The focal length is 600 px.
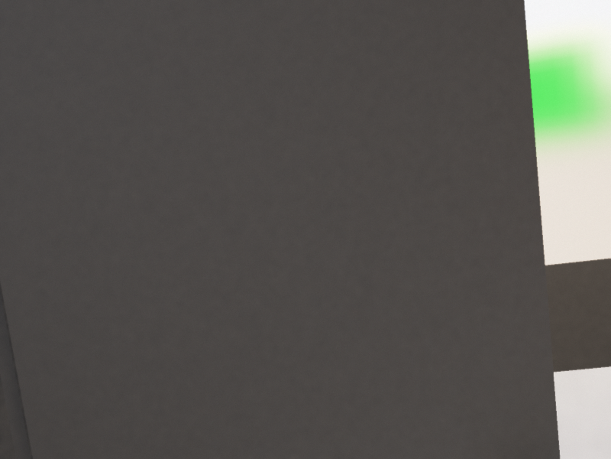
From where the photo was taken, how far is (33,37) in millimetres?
237

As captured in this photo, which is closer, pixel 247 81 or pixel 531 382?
pixel 247 81

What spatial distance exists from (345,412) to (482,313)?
145 millimetres

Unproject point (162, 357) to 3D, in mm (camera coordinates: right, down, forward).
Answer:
(-66, 59, 274)

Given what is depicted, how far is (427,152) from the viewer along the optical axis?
0.39 metres

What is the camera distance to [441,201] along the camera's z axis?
15.94 inches

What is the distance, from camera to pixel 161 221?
0.27 metres

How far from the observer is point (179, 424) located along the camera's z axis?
0.917 ft

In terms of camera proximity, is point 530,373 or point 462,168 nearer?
point 462,168

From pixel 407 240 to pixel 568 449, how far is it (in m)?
0.30

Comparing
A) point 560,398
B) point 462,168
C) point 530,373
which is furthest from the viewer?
point 560,398

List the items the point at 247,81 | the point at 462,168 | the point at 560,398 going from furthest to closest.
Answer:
the point at 560,398 → the point at 462,168 → the point at 247,81

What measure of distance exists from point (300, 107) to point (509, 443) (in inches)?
12.31

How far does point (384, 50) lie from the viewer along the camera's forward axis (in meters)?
0.37

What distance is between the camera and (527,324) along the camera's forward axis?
0.48 m

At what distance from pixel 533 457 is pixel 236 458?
11.60 inches

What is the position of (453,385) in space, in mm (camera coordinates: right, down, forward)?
(103, 108, 415)

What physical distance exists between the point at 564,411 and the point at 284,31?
19.51 inches

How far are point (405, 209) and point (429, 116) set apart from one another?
0.07m

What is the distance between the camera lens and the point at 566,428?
0.57m

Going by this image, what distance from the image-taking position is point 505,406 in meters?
0.46

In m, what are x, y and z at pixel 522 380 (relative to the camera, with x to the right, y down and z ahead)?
(0.172, 0.119, 0.473)
